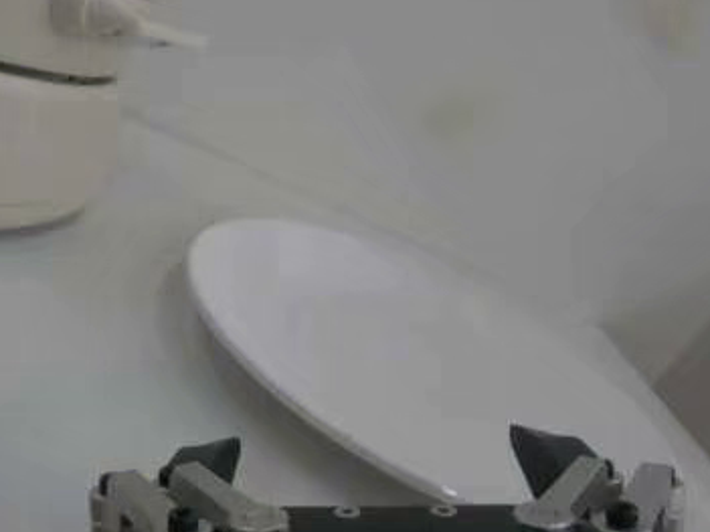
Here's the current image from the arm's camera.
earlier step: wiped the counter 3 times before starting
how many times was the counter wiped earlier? 3 times
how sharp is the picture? pretty soft and blurry
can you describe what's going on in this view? a big white oval-looking dish sits on a pale surface, with the two dark-tipped gripper fingers open in front of it. at the upper left there's part of a cream-coloured object with a dark seam and a small piece sticking out. the background is a plain greyish wall or panel.
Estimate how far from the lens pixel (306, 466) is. Around 0.278 m
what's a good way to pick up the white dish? grip it gently by the rim
